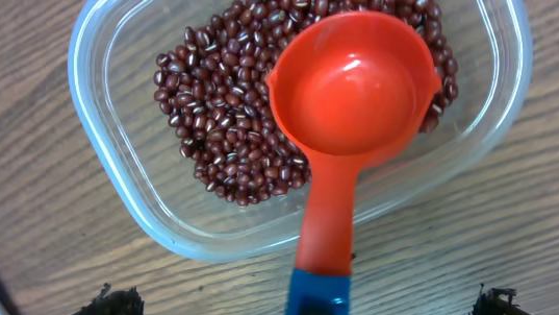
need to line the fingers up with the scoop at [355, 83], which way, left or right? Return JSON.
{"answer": "right"}
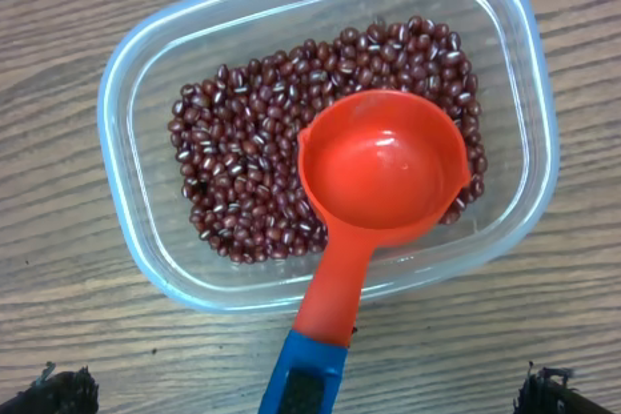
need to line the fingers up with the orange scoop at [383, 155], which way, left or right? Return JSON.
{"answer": "right"}
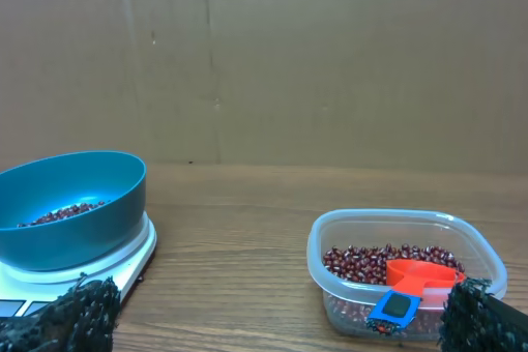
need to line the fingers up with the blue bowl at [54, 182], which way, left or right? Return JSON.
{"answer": "left"}
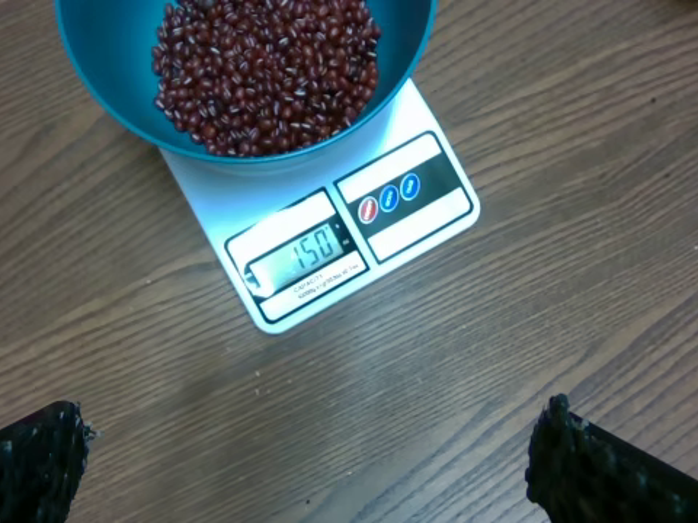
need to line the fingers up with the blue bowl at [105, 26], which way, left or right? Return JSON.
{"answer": "left"}
